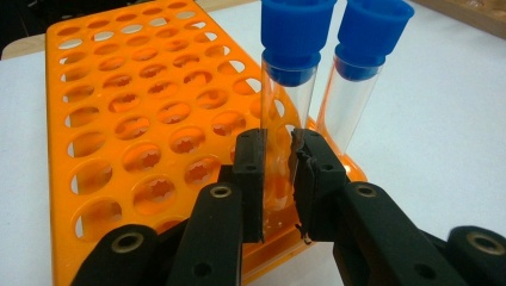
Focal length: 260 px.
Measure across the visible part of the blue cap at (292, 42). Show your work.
Physical size ≈ 1.5 cm
Endpoints: (263, 42), (325, 42)
Apparent size = 325 - 263 = 62 px
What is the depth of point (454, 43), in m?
0.270
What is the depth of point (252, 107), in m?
0.142
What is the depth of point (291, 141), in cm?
8.0
